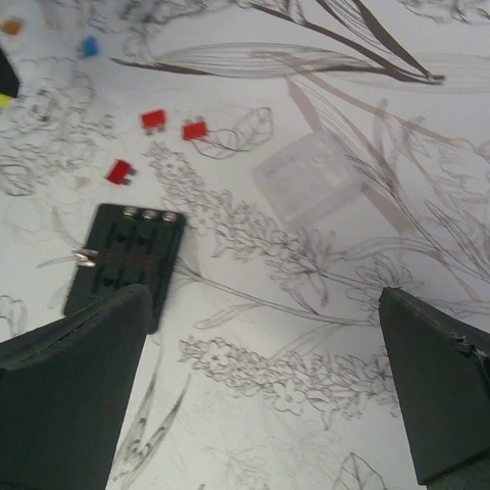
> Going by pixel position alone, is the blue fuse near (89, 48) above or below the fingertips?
Above.
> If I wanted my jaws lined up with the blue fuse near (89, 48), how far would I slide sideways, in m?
Left 0.157 metres.
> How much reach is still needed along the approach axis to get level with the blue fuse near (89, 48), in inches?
Approximately 11.1 inches.
